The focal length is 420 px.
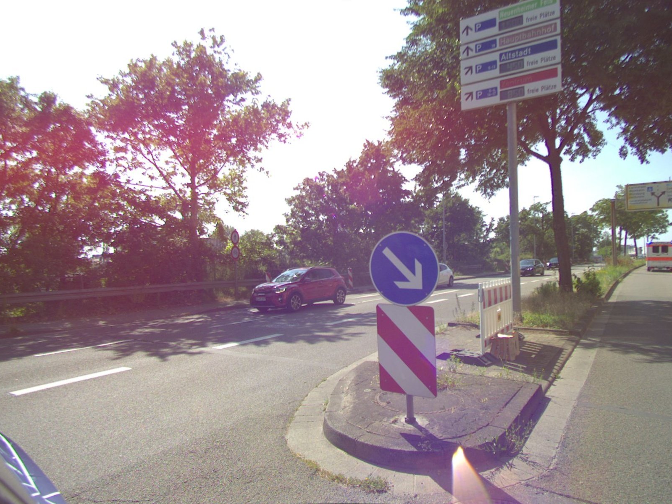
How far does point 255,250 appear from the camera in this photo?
21.6m

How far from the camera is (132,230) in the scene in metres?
18.4

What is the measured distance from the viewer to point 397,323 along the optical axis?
10766 millimetres

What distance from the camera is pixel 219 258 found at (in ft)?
64.8

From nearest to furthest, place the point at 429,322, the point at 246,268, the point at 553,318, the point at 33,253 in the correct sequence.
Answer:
the point at 553,318 < the point at 429,322 < the point at 33,253 < the point at 246,268

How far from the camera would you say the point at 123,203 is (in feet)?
69.2

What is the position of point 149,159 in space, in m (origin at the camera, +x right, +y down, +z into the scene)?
(-9.24, -4.45, 21.06)

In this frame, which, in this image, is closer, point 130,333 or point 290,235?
point 130,333

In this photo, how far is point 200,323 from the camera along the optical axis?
12947 mm

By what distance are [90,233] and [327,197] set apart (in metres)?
16.6

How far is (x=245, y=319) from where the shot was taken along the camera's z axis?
1353 centimetres

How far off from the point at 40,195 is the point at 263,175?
917 centimetres

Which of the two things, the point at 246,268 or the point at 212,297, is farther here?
the point at 246,268

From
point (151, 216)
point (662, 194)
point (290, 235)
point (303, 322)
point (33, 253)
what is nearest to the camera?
point (303, 322)

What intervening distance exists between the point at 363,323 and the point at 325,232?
63.7 feet

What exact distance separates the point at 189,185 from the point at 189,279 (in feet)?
15.7

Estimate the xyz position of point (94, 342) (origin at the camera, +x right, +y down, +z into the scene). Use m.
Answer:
(-5.45, 2.00, 9.67)

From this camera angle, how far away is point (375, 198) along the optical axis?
30.6m

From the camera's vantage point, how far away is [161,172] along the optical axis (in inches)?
849

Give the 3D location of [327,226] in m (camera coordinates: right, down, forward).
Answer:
(-0.57, -1.70, 28.82)

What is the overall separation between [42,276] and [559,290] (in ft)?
55.8

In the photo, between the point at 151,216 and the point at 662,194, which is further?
the point at 662,194

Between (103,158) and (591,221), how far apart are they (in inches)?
1942
